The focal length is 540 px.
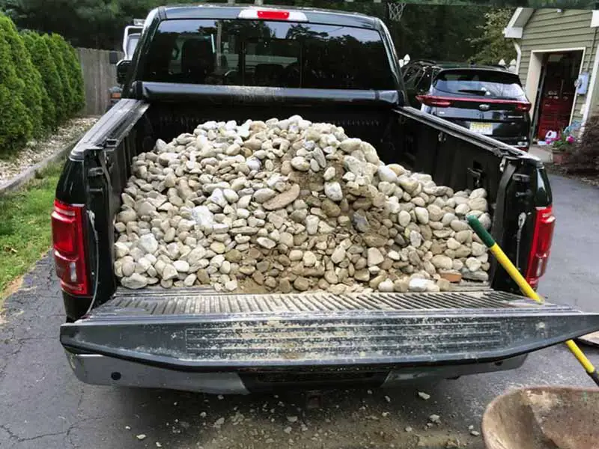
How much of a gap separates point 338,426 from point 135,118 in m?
2.28

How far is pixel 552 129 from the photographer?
14.5 m

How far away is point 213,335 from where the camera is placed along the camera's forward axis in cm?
202

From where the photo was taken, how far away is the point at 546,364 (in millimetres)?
3785

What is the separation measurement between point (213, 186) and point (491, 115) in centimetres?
731

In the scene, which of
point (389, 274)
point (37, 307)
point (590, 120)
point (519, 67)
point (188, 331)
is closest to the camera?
point (188, 331)

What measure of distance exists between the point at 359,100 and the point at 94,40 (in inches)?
1074

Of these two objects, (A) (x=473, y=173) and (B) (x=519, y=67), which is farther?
(B) (x=519, y=67)

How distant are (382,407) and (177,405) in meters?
1.21

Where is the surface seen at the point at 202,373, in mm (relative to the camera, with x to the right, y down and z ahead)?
(-370, 568, 2061)

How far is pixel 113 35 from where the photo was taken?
2806 cm

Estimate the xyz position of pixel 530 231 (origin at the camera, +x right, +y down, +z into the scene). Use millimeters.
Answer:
(1137, 35, 2656)

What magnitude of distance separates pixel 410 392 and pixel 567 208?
573cm

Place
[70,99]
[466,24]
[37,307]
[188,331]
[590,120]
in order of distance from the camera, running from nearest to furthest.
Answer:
[188,331] → [37,307] → [590,120] → [70,99] → [466,24]

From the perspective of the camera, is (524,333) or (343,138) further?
(343,138)

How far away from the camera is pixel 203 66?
4359 millimetres

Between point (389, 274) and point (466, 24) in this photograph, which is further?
point (466, 24)

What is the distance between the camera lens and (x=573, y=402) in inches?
90.9

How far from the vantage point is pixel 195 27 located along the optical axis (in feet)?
14.0

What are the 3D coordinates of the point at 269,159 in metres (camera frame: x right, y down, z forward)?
(-0.19, -0.41, 3.36)

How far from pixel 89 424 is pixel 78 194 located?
4.56 feet

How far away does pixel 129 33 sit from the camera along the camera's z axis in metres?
12.1

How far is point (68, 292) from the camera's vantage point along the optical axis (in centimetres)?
250
